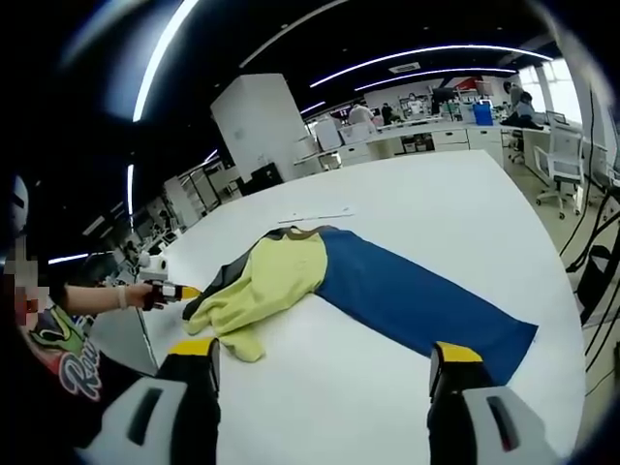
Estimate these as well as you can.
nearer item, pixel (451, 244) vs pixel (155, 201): pixel (451, 244)
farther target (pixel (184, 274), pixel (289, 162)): pixel (289, 162)
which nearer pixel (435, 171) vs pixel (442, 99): pixel (435, 171)
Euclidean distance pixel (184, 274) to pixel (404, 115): 5.91 m
